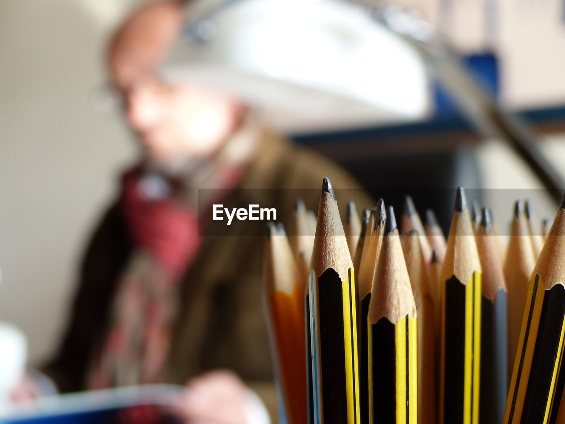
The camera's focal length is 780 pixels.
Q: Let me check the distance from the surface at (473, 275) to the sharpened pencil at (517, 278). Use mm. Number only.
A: 12
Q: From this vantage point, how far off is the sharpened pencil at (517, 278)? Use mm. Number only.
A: 170
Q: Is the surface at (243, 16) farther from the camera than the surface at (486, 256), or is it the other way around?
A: surface at (243, 16)
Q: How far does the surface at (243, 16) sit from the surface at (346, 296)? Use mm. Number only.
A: 103
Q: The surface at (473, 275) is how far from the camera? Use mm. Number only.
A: 164
